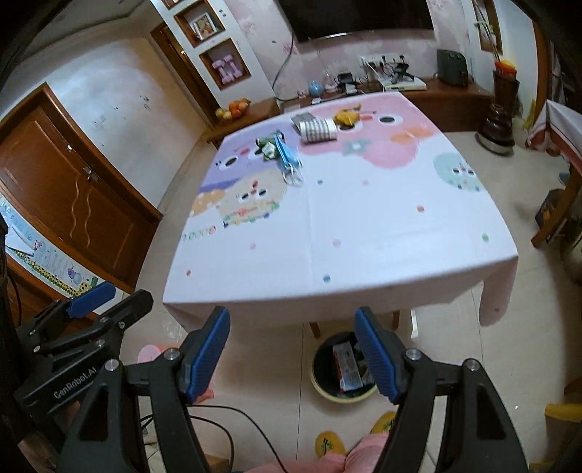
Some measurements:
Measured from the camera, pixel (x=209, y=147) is 8.3 feet away.
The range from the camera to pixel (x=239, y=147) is 2.1 feet.
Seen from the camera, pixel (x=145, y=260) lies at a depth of 5.7 feet.
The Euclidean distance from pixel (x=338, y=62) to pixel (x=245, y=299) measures 5.9 feet.
